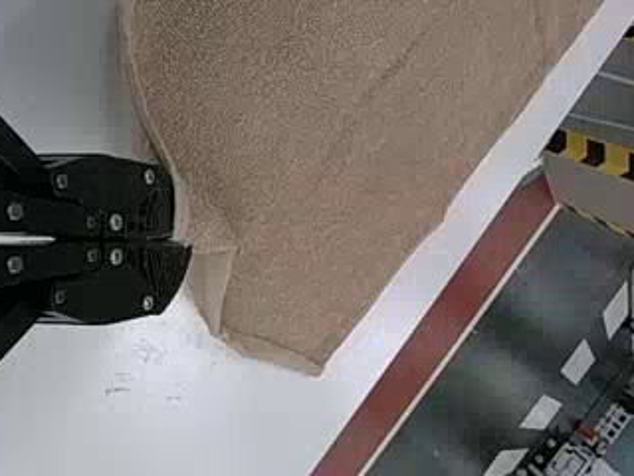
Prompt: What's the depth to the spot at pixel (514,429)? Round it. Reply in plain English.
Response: Maybe 5.3 m.

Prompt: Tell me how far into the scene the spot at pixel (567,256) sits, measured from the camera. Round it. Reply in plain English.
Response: Its depth is about 3.5 m.

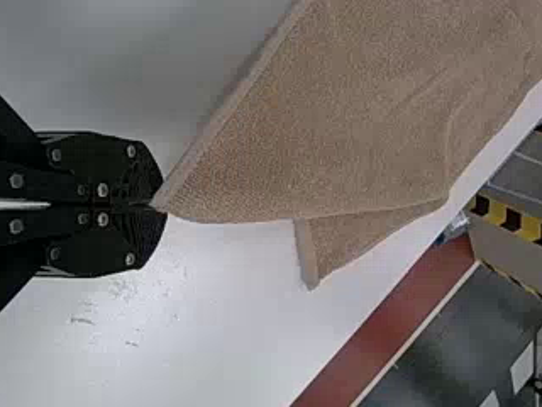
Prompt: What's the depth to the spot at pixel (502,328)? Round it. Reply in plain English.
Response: Maybe 4.0 m.

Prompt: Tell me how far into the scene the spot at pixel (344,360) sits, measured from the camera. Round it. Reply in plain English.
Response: Its depth is about 2.3 m.

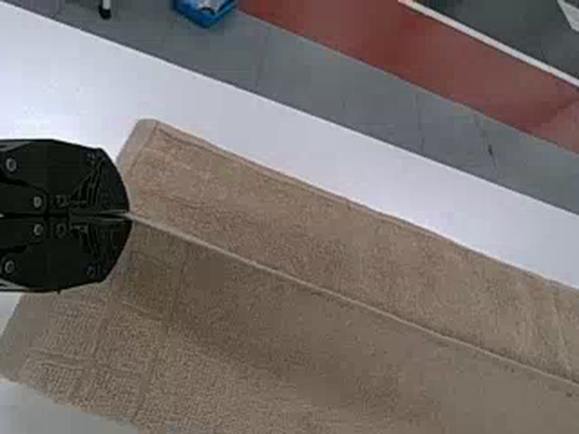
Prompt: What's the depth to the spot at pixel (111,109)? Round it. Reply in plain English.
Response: Maybe 0.3 m.

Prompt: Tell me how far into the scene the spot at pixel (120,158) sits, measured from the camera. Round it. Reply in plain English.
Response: Its depth is about 0.3 m.

